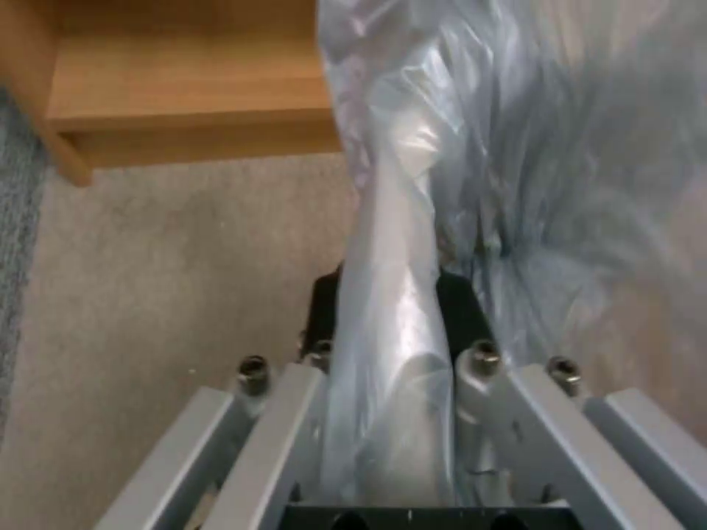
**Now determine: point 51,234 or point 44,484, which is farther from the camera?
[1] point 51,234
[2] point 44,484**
[1]

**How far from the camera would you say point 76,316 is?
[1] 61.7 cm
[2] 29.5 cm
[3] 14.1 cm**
[2]

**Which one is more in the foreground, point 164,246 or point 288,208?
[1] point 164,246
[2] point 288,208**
[1]

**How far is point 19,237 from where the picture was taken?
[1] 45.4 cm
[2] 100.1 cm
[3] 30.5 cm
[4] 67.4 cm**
[3]

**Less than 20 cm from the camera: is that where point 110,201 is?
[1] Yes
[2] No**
[2]

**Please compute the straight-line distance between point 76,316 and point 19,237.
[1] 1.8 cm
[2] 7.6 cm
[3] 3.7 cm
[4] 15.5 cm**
[2]

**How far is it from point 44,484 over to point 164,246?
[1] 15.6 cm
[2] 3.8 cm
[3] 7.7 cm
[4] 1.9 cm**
[1]

